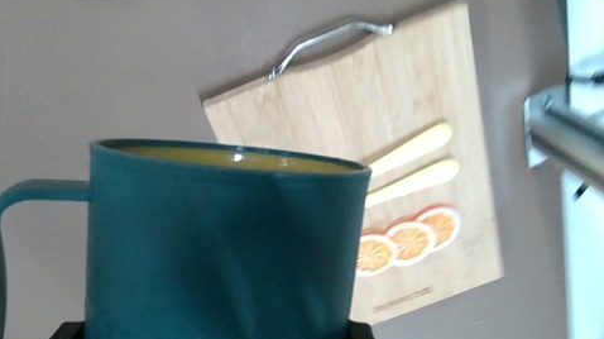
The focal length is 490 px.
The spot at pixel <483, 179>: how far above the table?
about 15 mm

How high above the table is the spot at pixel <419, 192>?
about 19 mm

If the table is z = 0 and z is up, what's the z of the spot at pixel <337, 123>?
about 17 mm

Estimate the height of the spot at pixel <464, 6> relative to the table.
about 16 mm

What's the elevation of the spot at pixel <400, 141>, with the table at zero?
about 17 mm

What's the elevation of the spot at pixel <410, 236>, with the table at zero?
about 25 mm

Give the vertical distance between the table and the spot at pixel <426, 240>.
about 25 mm

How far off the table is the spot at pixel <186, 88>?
about 0 mm

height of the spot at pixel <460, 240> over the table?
about 16 mm

